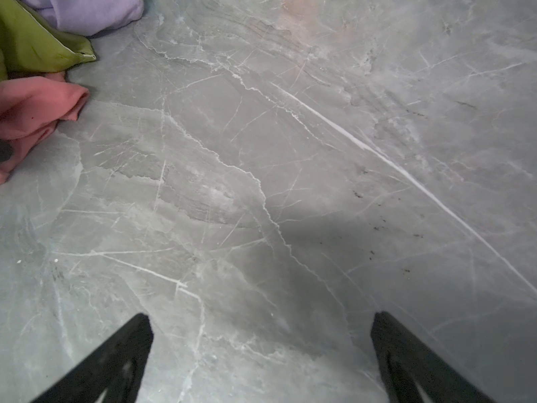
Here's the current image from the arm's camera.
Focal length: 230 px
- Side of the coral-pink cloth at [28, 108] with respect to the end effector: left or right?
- Looks like left.
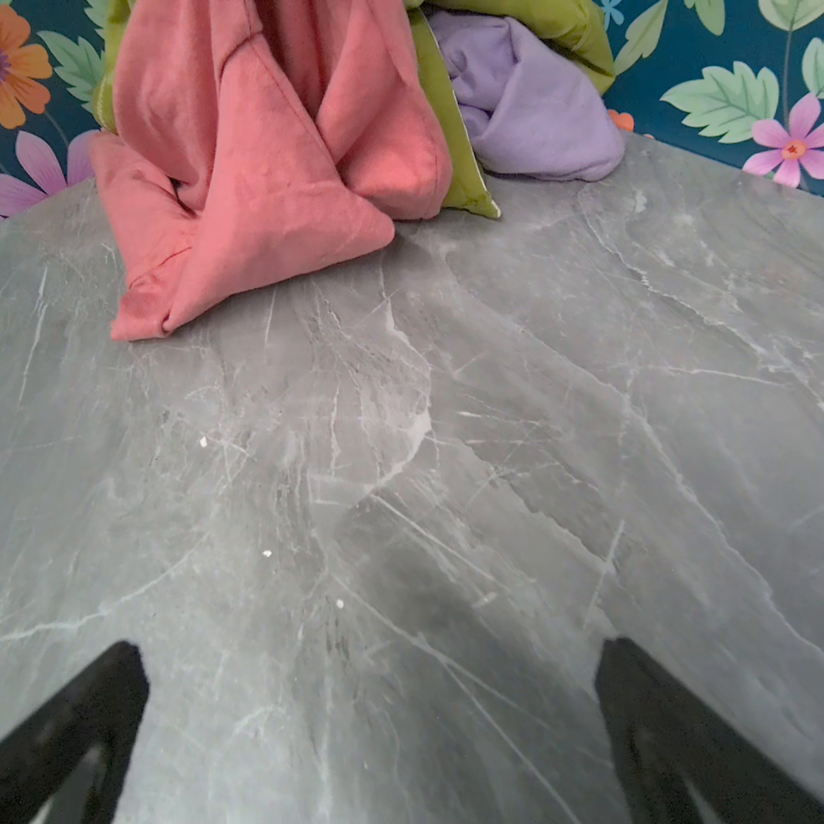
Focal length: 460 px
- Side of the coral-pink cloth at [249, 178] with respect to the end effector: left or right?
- Looks like left.
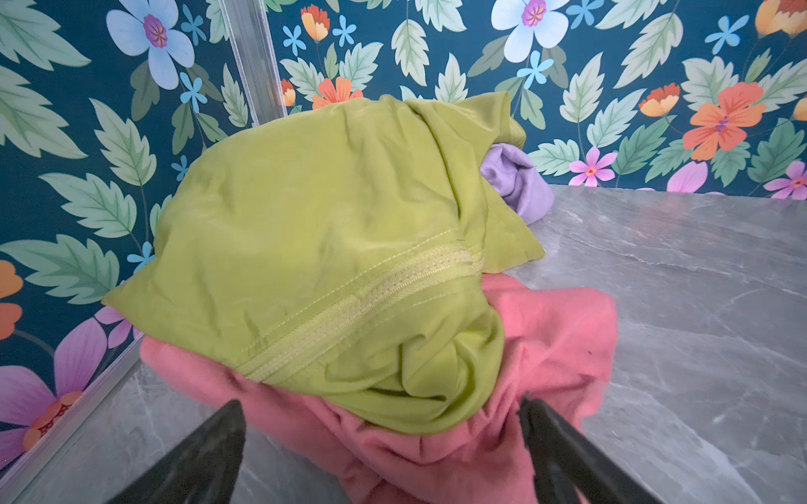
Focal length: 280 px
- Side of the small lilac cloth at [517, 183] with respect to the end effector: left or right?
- Looks like right.
